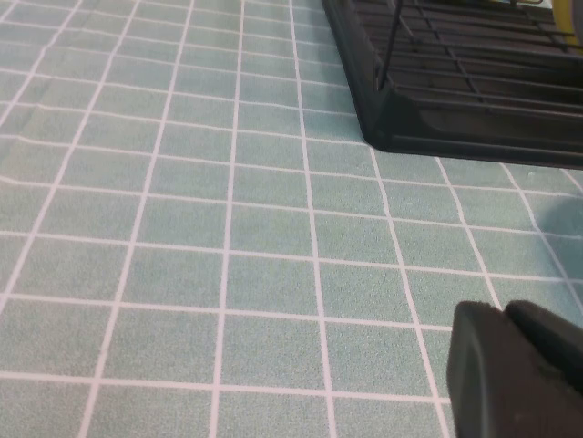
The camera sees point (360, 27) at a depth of 0.46 metres.
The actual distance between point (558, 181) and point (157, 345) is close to 0.31 metres.
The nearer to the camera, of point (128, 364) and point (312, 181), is point (128, 364).
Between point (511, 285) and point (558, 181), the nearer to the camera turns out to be point (511, 285).
